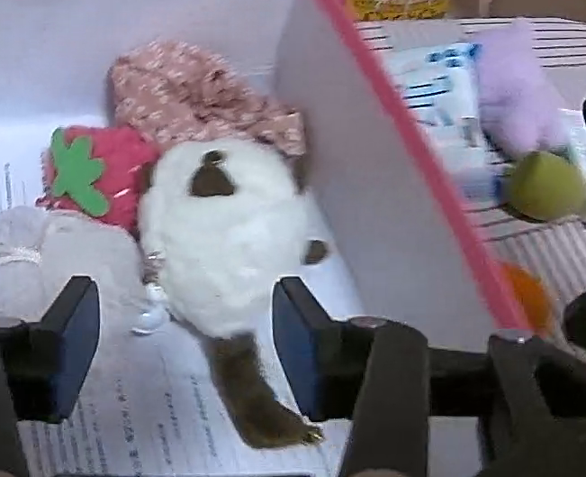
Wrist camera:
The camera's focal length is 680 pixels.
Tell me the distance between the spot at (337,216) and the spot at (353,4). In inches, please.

39in.

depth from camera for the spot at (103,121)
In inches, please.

14in.

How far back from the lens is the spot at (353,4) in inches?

49in.

